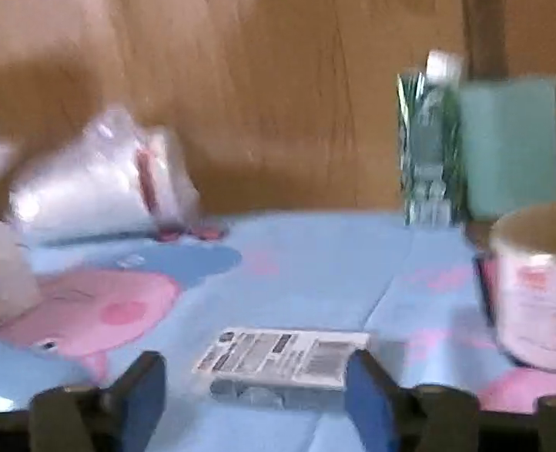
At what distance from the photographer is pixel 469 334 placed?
0.28 m

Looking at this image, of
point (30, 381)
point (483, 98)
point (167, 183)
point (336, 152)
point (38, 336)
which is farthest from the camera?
point (336, 152)

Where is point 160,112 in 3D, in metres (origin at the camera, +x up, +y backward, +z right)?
(0.124, -0.609, -0.127)

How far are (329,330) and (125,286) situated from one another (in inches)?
6.49

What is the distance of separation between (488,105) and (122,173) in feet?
1.04

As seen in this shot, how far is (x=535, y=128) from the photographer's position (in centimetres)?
40.8

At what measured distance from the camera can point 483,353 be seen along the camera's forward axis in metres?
0.27

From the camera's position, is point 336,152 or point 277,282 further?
point 336,152

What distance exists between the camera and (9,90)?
649mm

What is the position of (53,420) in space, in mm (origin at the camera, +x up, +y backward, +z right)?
(-30, -80, -34)

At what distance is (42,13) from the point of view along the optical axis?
0.60m

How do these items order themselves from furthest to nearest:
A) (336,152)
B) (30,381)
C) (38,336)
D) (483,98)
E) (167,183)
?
(336,152), (167,183), (483,98), (38,336), (30,381)

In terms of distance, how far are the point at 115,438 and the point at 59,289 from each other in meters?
0.34

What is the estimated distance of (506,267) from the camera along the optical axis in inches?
9.99

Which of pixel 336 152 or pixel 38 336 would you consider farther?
pixel 336 152

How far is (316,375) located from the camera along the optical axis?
261 mm

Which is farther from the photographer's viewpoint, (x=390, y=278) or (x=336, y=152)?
(x=336, y=152)

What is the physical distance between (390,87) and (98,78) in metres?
0.33

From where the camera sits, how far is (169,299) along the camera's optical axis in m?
0.37

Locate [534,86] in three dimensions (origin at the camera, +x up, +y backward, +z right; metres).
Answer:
(0.107, -0.401, 0.198)

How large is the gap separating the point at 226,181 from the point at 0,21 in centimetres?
35.2

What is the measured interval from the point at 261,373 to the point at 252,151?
13.87 inches

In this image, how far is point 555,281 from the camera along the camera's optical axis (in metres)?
0.23
